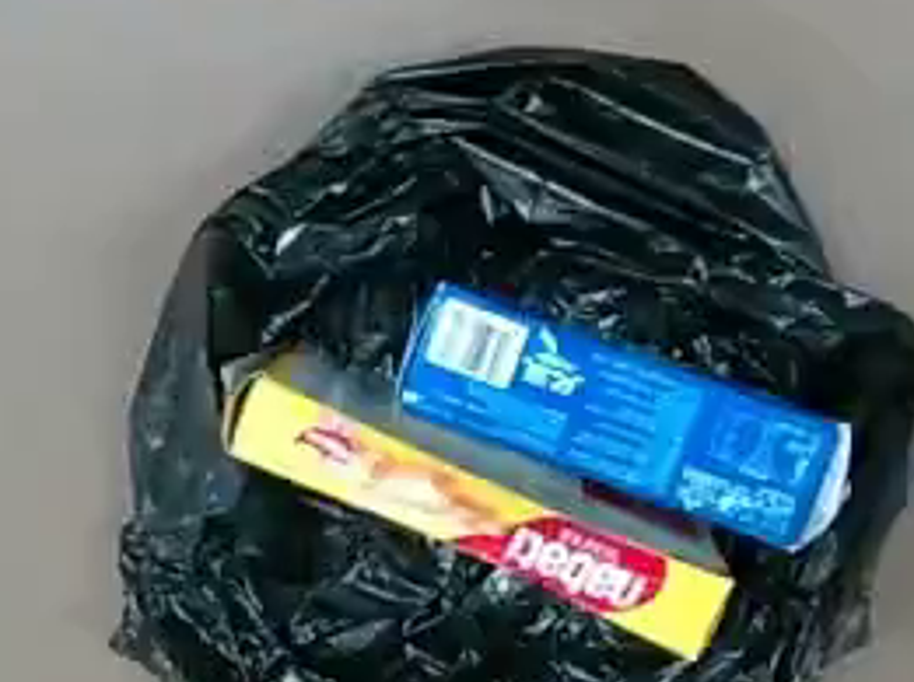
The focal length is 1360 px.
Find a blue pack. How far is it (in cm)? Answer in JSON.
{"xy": [719, 452], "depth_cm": 55.3}
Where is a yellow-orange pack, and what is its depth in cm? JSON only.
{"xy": [306, 424], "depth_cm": 50.8}
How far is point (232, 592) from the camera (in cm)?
60.8
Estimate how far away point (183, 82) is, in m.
0.574
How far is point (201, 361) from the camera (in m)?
0.532
